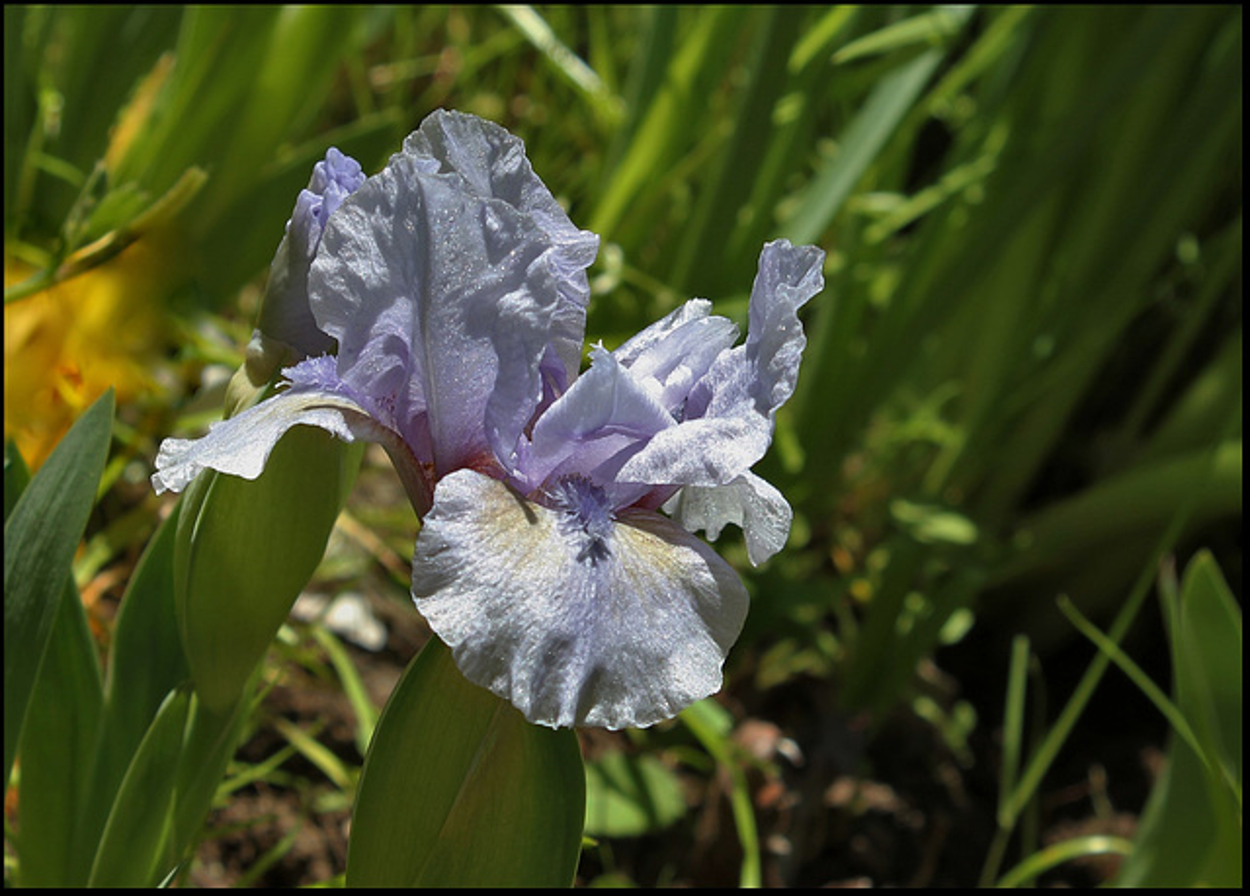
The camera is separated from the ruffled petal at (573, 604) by 274 millimetres.
